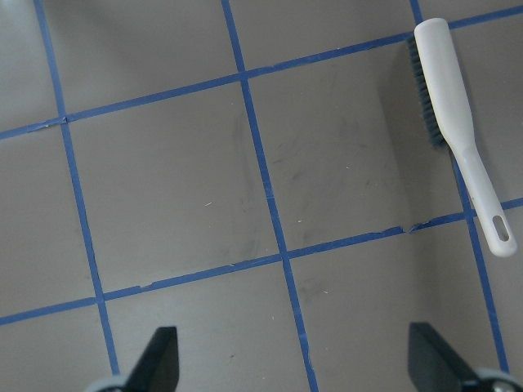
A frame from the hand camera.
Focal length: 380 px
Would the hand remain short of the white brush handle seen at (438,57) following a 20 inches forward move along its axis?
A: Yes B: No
B

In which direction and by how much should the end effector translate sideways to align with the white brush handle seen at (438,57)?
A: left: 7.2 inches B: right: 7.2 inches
B

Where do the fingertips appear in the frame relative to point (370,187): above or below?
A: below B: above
A

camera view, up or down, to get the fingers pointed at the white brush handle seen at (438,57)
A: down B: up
B

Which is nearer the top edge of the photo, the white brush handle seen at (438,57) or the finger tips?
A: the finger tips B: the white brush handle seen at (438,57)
B

